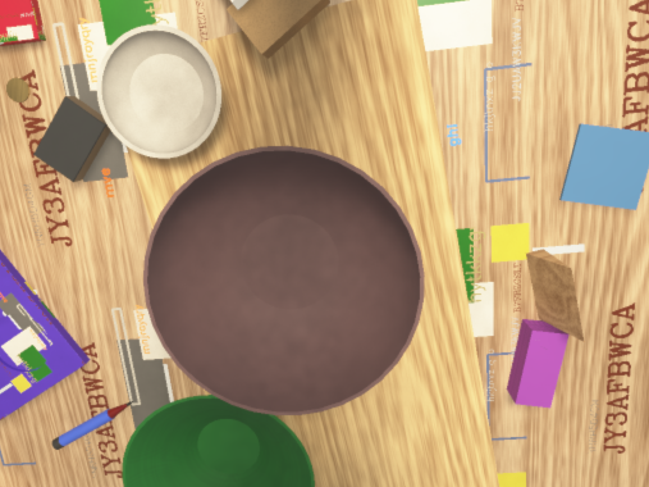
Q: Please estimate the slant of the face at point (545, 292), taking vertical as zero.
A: 13°.
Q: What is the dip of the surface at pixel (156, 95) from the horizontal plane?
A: 0°.
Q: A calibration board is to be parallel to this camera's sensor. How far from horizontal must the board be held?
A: 13°.
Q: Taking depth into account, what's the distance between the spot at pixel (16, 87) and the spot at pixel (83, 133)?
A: 6.9 cm.
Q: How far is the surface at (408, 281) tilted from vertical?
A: 18°.
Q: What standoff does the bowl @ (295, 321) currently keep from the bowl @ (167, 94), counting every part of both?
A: 3.2 cm.
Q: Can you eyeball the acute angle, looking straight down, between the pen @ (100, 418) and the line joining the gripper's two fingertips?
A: 33°.
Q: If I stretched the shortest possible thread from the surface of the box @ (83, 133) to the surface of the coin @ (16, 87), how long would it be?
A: 3.0 cm.
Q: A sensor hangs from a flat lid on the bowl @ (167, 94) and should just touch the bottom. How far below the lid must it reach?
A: 2.0 cm.
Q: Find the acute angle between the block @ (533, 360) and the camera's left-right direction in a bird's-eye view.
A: 84°.
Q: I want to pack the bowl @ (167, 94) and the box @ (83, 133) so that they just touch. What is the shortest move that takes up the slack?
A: 0.6 cm.
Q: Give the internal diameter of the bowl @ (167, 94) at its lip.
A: 8.5 cm.
